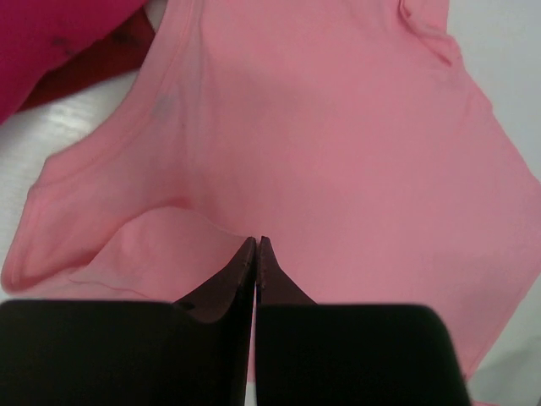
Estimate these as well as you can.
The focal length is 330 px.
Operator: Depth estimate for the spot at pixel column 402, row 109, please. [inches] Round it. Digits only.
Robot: 12
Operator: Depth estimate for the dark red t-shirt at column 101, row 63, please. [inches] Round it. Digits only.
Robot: 8
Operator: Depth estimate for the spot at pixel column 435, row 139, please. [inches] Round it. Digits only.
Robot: 13
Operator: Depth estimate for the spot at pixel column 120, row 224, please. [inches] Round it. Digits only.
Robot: 9
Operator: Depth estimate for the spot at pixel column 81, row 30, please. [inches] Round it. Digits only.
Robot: 6
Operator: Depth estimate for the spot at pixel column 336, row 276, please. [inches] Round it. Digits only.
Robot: 13
